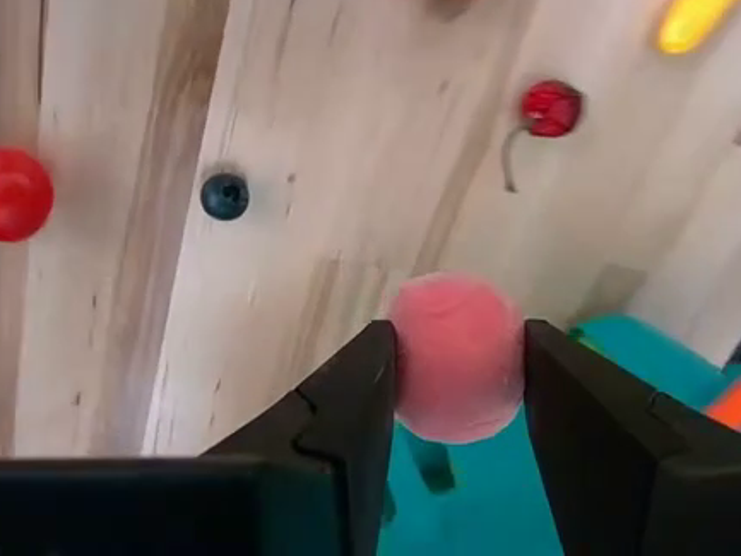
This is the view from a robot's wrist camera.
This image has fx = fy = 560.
Sliding a ruler held flat across the picture from its top edge downward, which of the pink ball at (456,361) or the cherry at (550,105) does the ruler reach first?
[A] the cherry
[B] the pink ball

[A] the cherry

Held up as a printed transparency and seen from its reverse side, which side of the red ball at (0,190) would the dark blueberry be on, right or left?
[A] right
[B] left

[B] left

Were this image turned on its side counterclockwise, would the dark blueberry be shown below or above the cherry at (550,105)?
[A] below
[B] above

[A] below

Rotate this image 180 degrees: would the pink ball at (456,361) then appear lower than the dark blueberry?
[A] yes
[B] no

[B] no

Which way, left or right in the image, would the cherry at (550,105) be shoved if the red ball at (0,190) were pushed straight into it?
[A] right
[B] left

[A] right

If y grows downward from the top of the photo, does the cherry at (550,105) have a bigger y than the red ball at (0,190)?
[A] no
[B] yes

[A] no

